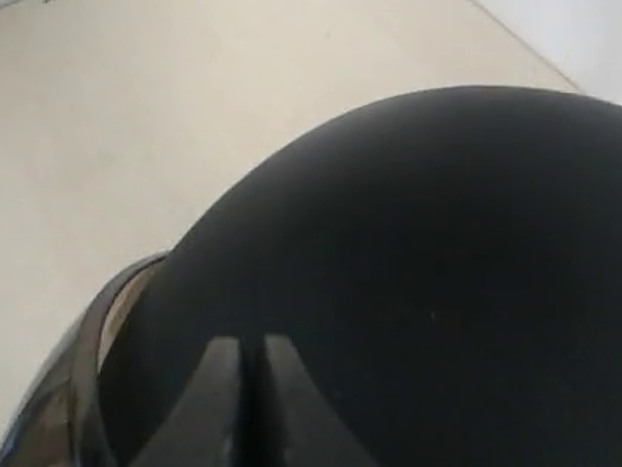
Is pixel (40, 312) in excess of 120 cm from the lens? No.
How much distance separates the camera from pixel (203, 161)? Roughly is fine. 30 in.
